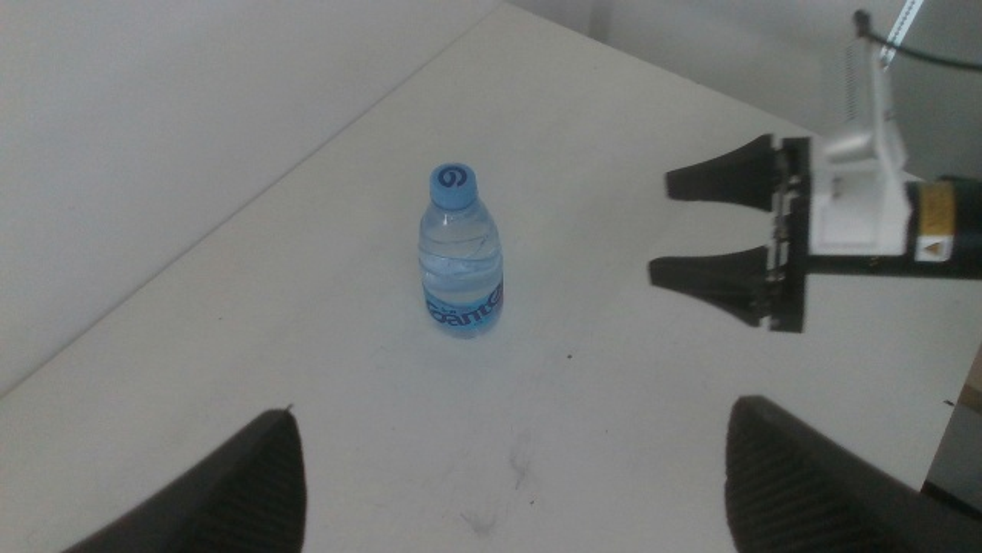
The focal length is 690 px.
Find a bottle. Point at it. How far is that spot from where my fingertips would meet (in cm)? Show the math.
Where the fingertips would meet: at (520, 447), depth: about 11.9 cm
Bottle: at (459, 252), depth: about 48.5 cm
Ahead = object depth - fingertip depth = 48.5 - 11.9 = 36.6 cm
Right of the fingertips: about -3.1 cm
Down from the fingertips: about -4.8 cm
Total distance = sqrt(ahead^2 + right^2 + down^2) = sqrt(36.6^2 + (-3.1)^2 + (-4.8)^2) = 37.0 cm
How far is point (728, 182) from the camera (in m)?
0.460
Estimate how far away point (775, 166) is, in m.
0.442
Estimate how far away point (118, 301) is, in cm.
61.7
